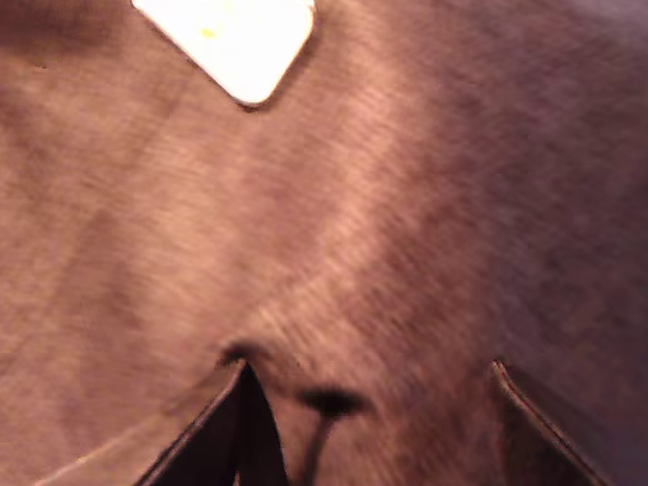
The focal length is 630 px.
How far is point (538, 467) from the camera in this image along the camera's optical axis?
0.103m

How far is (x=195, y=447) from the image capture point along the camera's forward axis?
0.329ft

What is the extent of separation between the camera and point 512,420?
4.43 inches

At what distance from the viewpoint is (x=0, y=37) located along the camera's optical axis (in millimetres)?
185

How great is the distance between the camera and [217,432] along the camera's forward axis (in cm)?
10.9

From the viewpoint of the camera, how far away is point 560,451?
0.307 feet

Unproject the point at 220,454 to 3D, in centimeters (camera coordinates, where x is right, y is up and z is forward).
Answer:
(-1.8, -3.7, 11.2)

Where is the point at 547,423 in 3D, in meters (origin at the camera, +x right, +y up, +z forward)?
(0.035, -0.029, 0.099)

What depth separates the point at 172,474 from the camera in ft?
0.303

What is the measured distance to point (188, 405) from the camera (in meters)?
0.108

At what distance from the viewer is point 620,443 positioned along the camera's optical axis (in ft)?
0.302
